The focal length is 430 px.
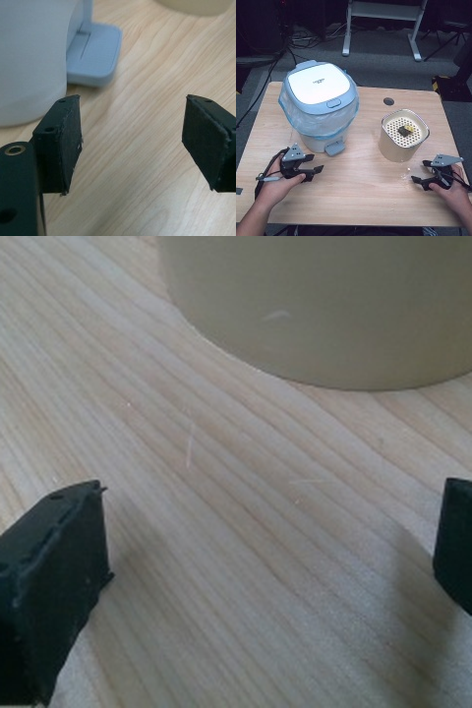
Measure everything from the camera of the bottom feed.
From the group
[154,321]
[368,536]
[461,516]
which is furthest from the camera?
[154,321]

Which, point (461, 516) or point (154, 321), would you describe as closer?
point (461, 516)

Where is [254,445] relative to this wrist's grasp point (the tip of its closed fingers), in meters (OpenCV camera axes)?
(-0.003, -0.014, 0.007)

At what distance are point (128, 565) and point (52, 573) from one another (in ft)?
0.13

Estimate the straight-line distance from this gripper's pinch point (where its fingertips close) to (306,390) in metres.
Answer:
0.04

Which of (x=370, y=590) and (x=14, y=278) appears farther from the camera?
(x=14, y=278)

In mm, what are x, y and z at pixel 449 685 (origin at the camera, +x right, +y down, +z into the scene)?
(45, 45, 90)

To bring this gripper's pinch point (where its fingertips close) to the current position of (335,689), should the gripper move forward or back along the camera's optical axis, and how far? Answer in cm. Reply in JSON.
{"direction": "back", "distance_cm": 2.3}

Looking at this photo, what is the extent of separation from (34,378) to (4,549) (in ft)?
0.28

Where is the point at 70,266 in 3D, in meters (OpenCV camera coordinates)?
(-0.061, -0.076, 0.157)

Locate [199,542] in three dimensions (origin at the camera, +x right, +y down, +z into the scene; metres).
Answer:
(-0.009, 0.017, 0.105)

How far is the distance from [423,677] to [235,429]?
7.5 centimetres

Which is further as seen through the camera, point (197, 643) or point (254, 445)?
point (254, 445)

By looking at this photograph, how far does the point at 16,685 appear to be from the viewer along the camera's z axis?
0.06 m

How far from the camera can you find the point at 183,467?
11.5cm

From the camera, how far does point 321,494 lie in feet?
0.37

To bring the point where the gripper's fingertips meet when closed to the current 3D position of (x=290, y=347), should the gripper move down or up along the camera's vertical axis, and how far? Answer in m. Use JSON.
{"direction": "up", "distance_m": 0.041}

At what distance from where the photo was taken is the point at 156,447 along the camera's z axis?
11.9 cm

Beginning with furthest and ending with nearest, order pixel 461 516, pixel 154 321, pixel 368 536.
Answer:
pixel 154 321
pixel 368 536
pixel 461 516

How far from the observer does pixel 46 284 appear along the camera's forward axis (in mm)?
152

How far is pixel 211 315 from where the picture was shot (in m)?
0.13

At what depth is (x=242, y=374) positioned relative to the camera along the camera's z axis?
13.1 cm

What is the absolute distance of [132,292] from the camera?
150mm

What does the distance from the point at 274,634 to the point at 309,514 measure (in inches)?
1.21

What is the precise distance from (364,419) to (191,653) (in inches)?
3.07

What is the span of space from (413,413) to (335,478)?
0.03 metres

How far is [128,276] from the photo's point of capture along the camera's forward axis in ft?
0.51
